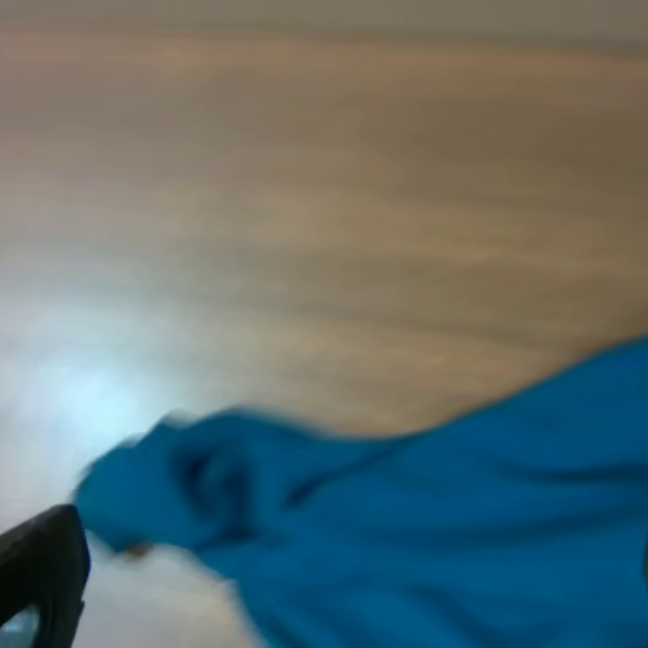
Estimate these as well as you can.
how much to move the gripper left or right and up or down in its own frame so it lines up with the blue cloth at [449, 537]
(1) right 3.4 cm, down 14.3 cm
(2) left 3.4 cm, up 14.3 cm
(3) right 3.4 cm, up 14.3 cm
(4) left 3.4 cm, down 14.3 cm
(1) right 3.4 cm, down 14.3 cm

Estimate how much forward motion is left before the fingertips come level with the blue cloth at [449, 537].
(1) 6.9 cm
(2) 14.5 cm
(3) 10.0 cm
(2) 14.5 cm

